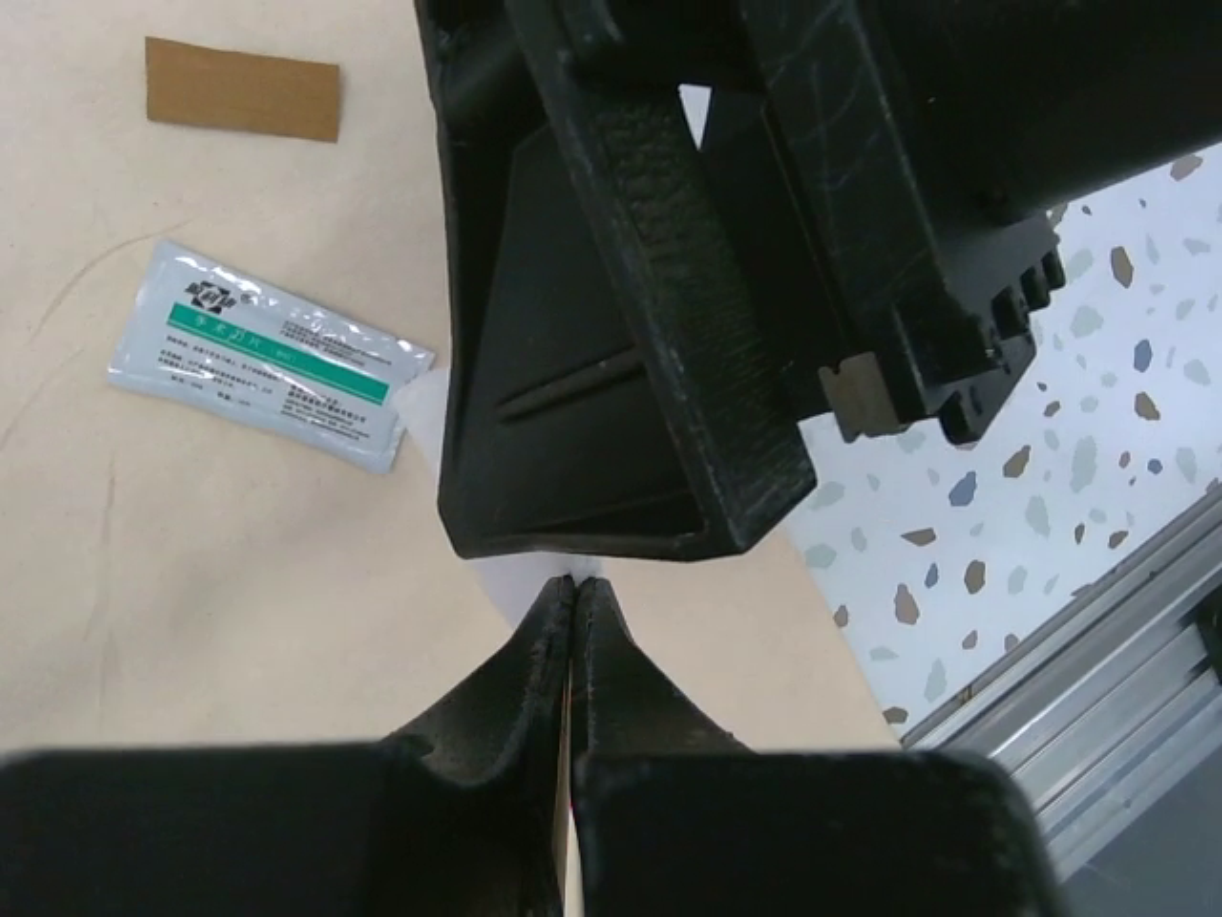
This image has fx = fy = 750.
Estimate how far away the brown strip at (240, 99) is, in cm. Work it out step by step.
Physical size ≈ 2.4 cm
Edges: (237, 129), (245, 55)
Size in the image = √((245 - 237)² + (129 - 55)²) = 74 px
Distance from the camera = focal length × physical size / size in the image = 750 × 2.4 / 74 = 24.3 cm
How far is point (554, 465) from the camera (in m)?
0.12
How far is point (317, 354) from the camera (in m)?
0.25
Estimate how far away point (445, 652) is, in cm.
27.9
